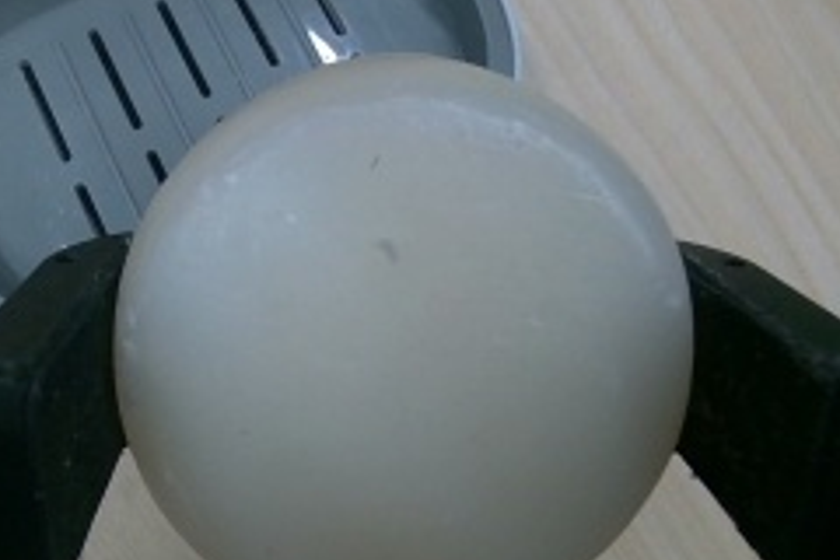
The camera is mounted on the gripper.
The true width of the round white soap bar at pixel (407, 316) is 61 mm.
